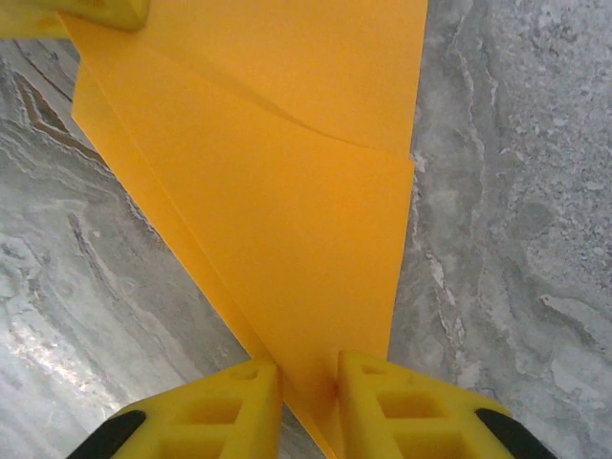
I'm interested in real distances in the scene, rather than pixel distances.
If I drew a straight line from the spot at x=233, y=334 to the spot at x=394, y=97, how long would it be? about 8.4 centimeters
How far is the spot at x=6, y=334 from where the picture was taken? about 9.9 centimeters
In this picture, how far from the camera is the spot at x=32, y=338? about 10.0 centimeters
